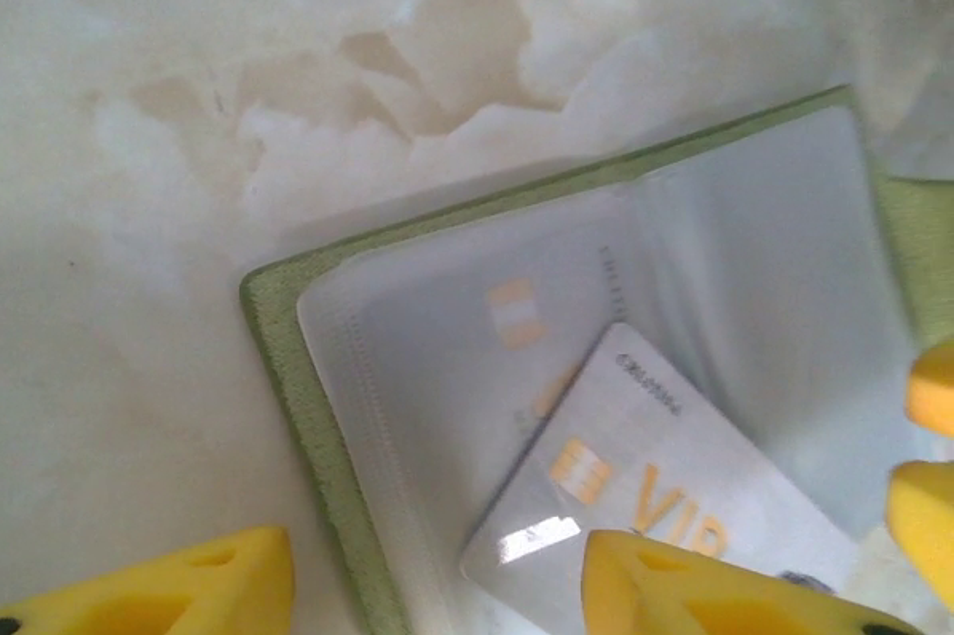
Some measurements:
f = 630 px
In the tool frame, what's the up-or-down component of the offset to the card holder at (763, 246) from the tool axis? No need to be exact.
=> 3 centimetres up.
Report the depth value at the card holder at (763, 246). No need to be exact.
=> 14 centimetres.
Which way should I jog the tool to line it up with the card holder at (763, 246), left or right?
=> Right.
